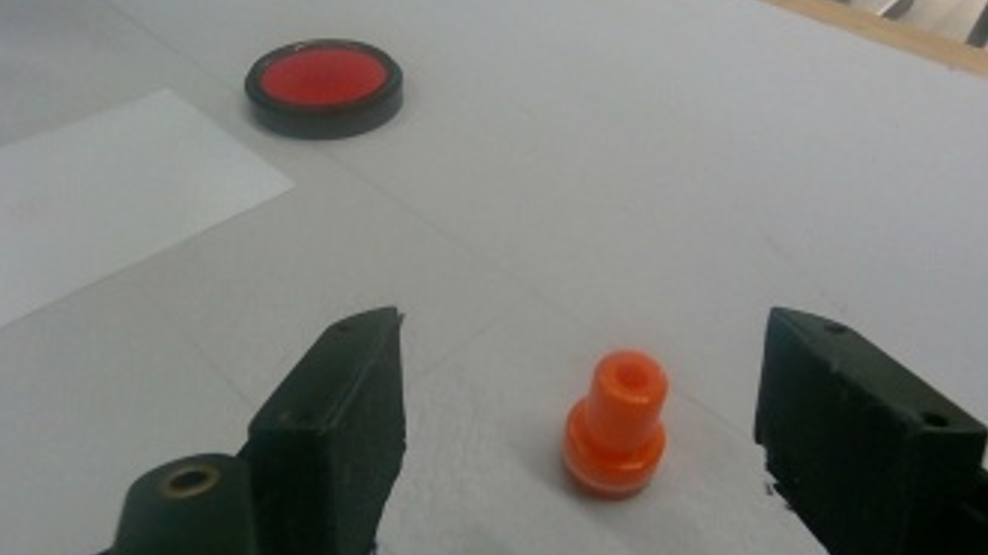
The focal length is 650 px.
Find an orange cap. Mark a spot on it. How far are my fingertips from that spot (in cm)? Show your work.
Where the fingertips would meet: pixel (575, 356), depth ~ 11.2 cm
Orange cap: pixel (616, 431), depth ~ 15.6 cm
Forward = object depth - fingertip depth = 15.6 - 11.2 = 4.4 cm
Right of the fingertips ~ 1.3 cm
Down from the fingertips ~ 2.1 cm
Distance = sqrt(forward**2 + right**2 + down**2) = sqrt(4.4**2 + 1.3**2 + 2.1**2) = 5.0 cm
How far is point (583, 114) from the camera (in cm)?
30.3
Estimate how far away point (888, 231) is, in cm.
25.6
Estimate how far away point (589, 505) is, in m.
0.170
